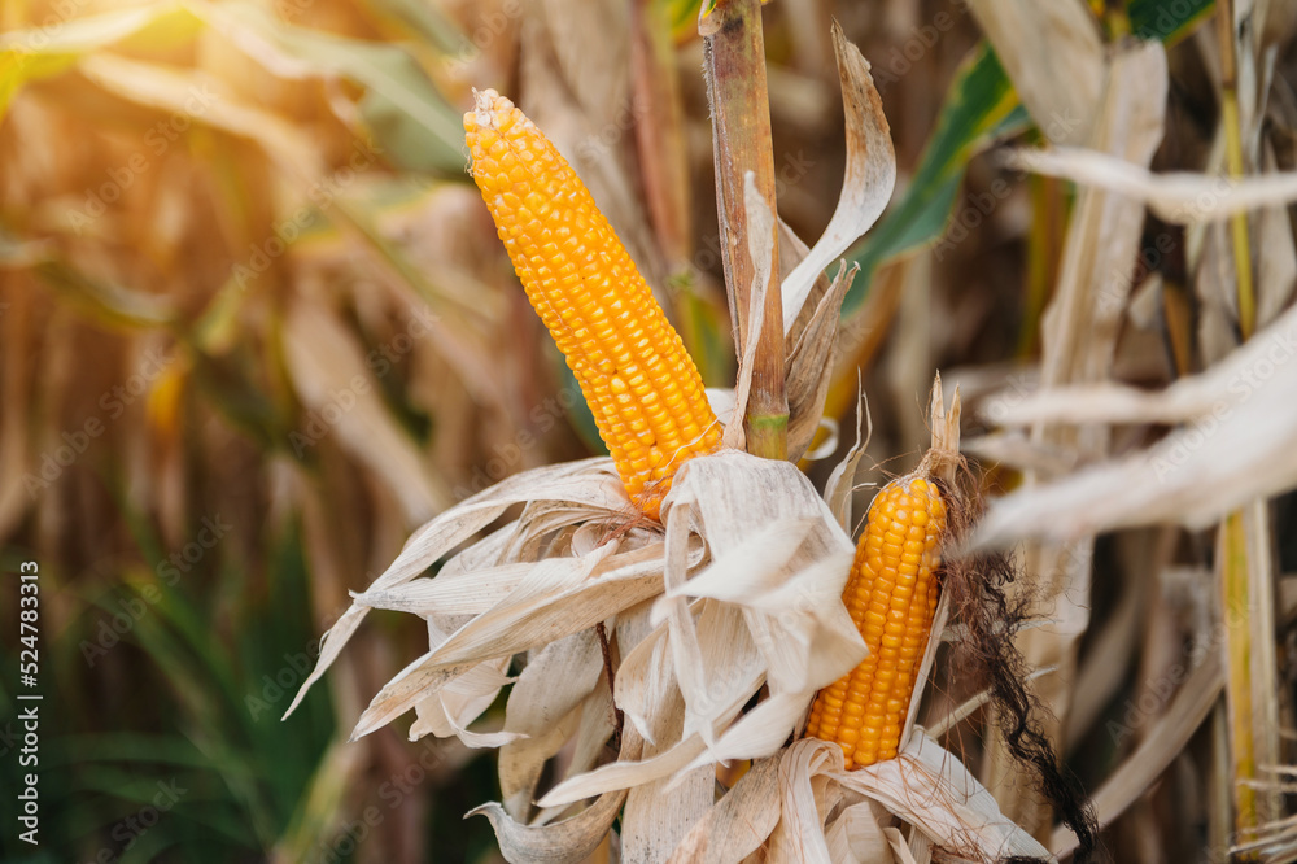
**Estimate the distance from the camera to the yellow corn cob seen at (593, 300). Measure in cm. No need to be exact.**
33

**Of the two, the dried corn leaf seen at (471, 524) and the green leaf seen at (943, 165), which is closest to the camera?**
dried corn leaf

